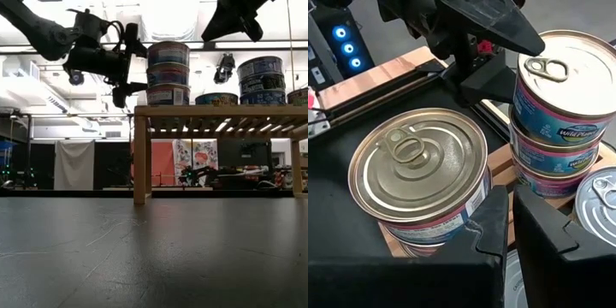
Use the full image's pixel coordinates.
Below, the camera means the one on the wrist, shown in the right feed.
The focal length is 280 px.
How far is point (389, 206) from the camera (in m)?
0.155
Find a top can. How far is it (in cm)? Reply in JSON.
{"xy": [574, 81], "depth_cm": 19.2}
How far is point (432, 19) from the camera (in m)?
0.229
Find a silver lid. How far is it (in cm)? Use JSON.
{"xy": [419, 162], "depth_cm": 17.0}
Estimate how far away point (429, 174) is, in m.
0.166
